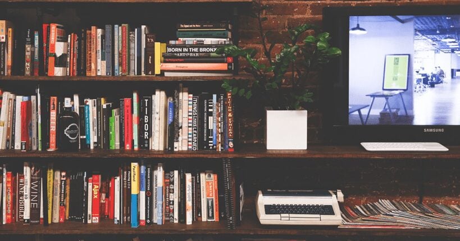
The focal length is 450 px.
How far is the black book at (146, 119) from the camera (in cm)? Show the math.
Opposite edges: (146, 96), (145, 149)
True size ≈ 25.2 cm
Size in the image = √((146 - 145)² + (149 - 96)²) = 53 px
Depth = focal length · true size / size in the image = 450 · 25.2 / 53 = 214.0 cm
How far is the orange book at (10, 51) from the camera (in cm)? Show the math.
Opposite edges: (11, 27), (8, 75)
True size ≈ 22.8 cm
Size in the image = √((11 - 8)² + (75 - 27)²) = 48 px
Depth = focal length · true size / size in the image = 450 · 22.8 / 48 = 213.8 cm
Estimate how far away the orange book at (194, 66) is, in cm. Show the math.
Opposite edges: (160, 66), (228, 67)
True size ≈ 31.0 cm
Size in the image = √((228 - 160)² + (67 - 66)²) = 68 px
Depth = focal length · true size / size in the image = 450 · 31.0 / 68 = 205.1 cm
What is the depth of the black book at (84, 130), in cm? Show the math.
Opposite edges: (84, 104), (84, 149)
True size ≈ 21.6 cm
Size in the image = 149 - 104 = 45 px
Depth = focal length · true size / size in the image = 450 · 21.6 / 45 = 216.0 cm
